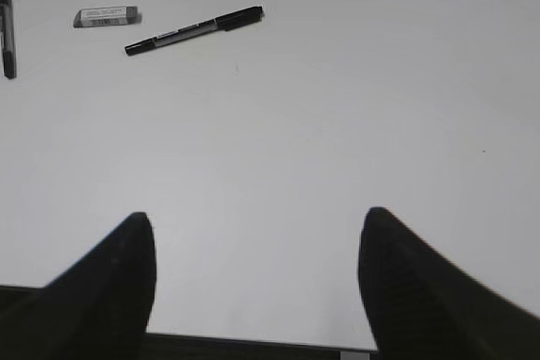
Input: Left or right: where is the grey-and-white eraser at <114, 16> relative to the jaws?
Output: I'd say left.
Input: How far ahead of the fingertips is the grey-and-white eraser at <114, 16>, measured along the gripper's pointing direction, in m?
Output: About 0.369 m.
